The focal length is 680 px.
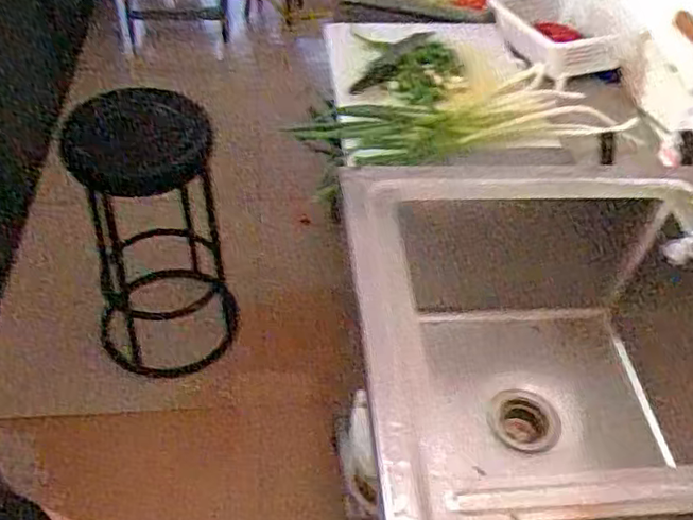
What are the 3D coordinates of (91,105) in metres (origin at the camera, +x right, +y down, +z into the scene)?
(-0.573, -0.347, 1.541)

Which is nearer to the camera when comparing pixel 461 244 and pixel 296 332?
pixel 461 244

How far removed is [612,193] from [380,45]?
0.686 meters

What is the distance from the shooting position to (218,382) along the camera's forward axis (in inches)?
70.77

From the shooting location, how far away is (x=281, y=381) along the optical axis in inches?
71.50

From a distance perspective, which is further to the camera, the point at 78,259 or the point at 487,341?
the point at 78,259

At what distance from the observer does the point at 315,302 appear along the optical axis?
172.5 centimetres

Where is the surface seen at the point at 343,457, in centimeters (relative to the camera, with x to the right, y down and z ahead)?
(-0.7, 41.3, 142.9)

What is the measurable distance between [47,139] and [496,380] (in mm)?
1150

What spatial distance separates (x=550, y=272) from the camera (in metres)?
1.188

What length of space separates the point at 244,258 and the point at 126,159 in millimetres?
367

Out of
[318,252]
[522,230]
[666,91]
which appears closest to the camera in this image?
[522,230]

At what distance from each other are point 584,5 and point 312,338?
101.0cm

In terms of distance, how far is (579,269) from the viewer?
117.5cm

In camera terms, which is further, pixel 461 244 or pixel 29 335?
pixel 29 335

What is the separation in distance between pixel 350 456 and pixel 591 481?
28.32 inches

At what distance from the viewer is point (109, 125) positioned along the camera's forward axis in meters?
1.564

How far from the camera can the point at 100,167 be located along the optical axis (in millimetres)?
1564

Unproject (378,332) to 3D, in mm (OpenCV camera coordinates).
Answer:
(57, 131, 1230)

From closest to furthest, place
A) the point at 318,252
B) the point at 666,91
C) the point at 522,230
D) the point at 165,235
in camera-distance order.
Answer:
the point at 522,230 → the point at 666,91 → the point at 318,252 → the point at 165,235

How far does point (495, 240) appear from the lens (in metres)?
1.145

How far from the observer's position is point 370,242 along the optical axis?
3.744 feet

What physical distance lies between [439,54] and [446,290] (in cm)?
52.7
